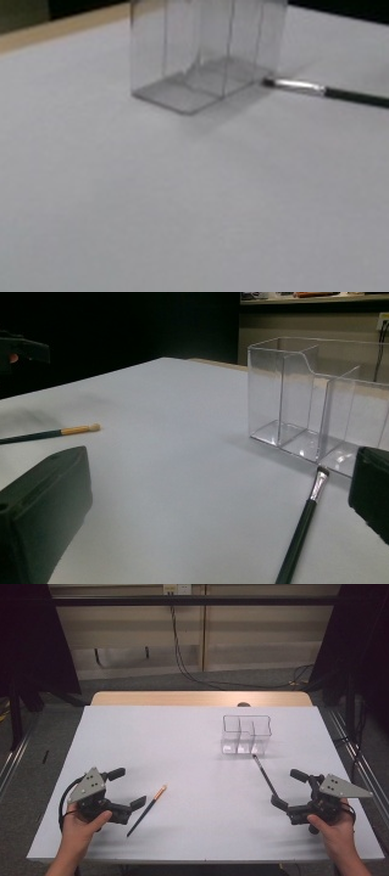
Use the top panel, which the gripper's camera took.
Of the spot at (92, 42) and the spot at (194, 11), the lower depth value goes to the spot at (194, 11).
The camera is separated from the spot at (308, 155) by 33.7 centimetres.
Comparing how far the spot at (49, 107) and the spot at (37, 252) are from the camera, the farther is the spot at (49, 107).
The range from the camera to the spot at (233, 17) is 37.5 centimetres.
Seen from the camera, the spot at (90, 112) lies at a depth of 37.4 centimetres.
